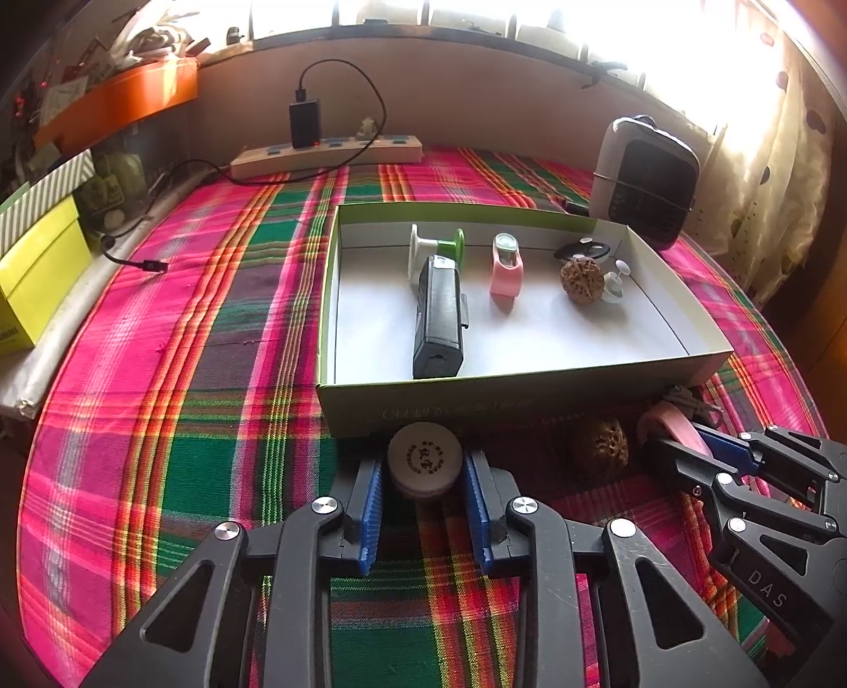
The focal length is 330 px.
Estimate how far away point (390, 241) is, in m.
0.215
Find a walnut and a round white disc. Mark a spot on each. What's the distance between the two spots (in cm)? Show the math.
Walnut: at (581, 279), depth ≈ 18.5 cm
Round white disc: at (424, 459), depth ≈ 10.7 cm
Difference across the image ≈ 13.1 cm
Depth difference = 18.5 - 10.7 = 7.8 cm
Total distance = sqrt(difference across the image^2 + depth difference^2) = sqrt(13.1^2 + 7.8^2) = 15.2 cm
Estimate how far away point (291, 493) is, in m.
0.112
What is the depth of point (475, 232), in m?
0.219
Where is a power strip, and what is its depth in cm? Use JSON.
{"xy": [326, 156], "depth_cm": 34.1}
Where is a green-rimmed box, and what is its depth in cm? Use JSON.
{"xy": [477, 405], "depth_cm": 12.0}
